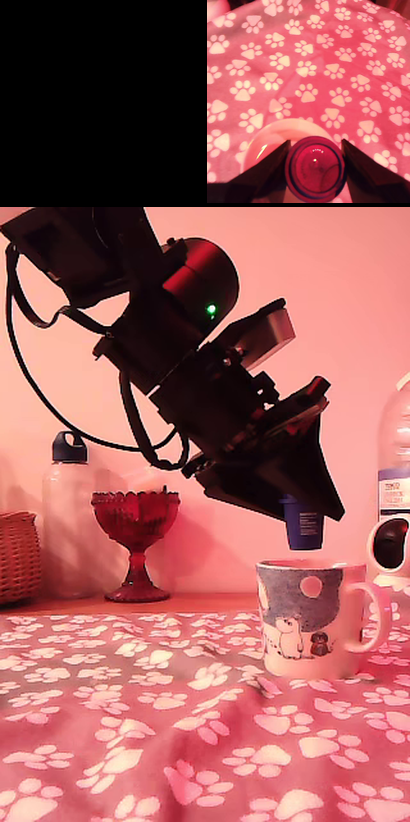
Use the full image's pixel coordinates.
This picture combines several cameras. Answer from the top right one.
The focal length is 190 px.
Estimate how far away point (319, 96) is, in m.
0.278
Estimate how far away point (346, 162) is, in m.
0.109
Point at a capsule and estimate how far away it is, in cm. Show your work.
Position in the image: (314, 168)
Opposite edges: (284, 169), (345, 169)
Size in the image = 345 - 284 = 61 px
True size ≈ 3.3 cm
Distance = focal length × true size / size in the image = 190 × 3.3 / 61 = 10.3 cm
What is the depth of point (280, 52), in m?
0.304
